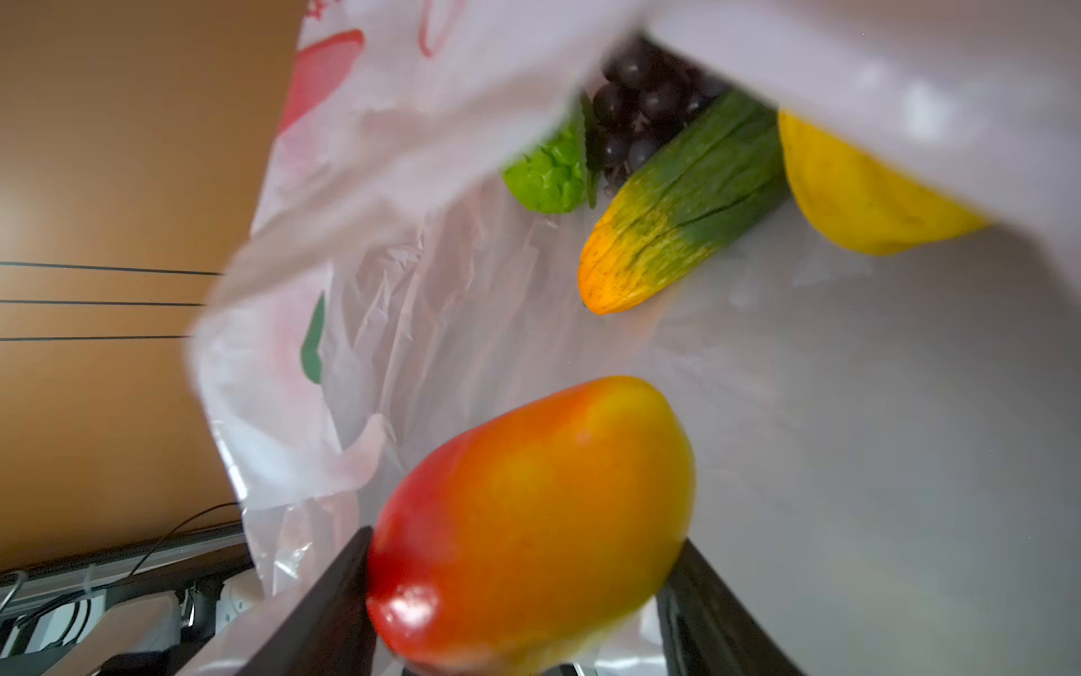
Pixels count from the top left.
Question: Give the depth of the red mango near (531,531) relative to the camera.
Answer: It's about 0.070 m away.

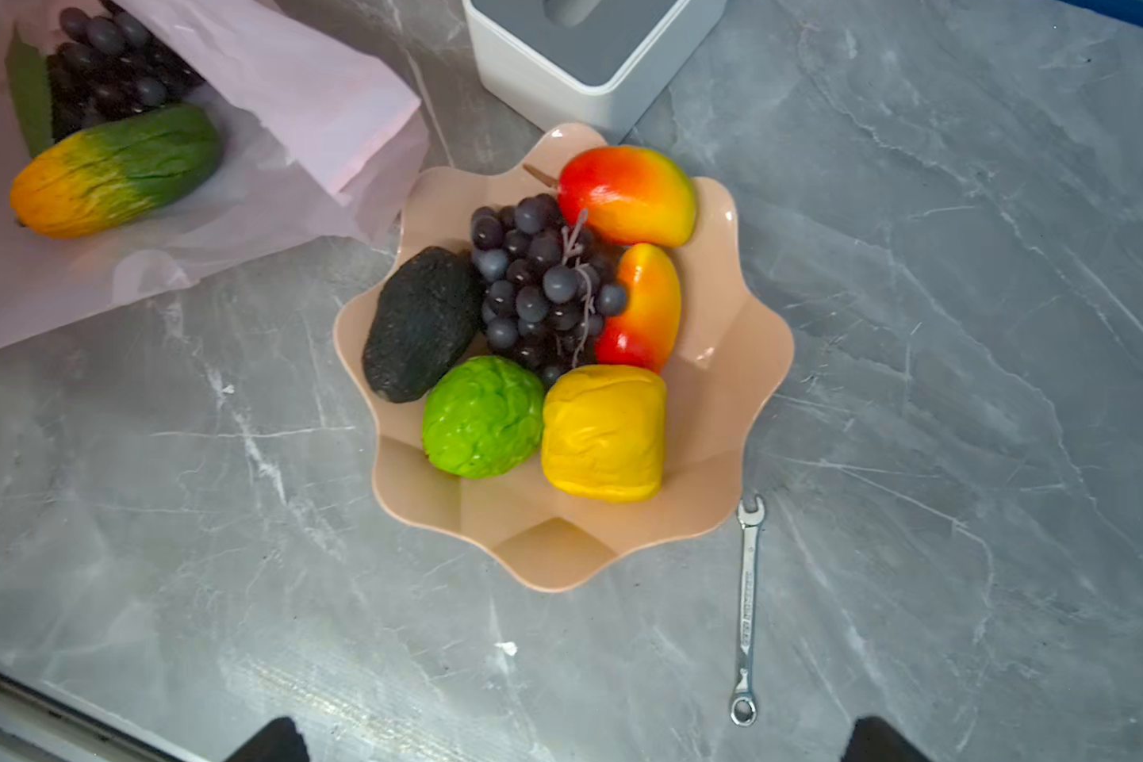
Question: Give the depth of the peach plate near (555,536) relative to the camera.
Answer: It's about 0.308 m away.

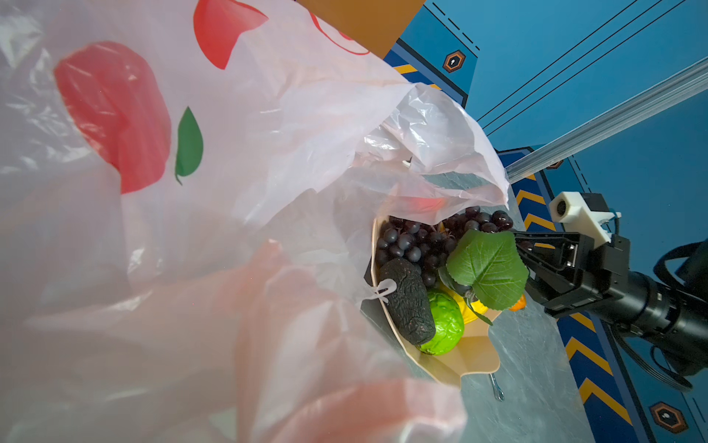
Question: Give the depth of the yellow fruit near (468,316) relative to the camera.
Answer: It's about 0.322 m away.

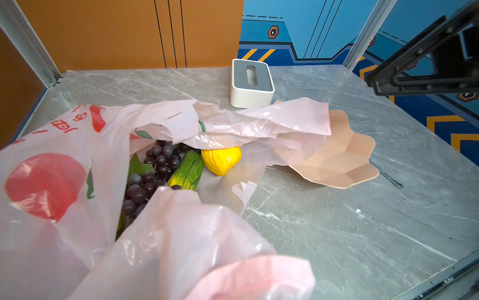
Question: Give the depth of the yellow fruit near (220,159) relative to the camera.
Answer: It's about 0.280 m away.

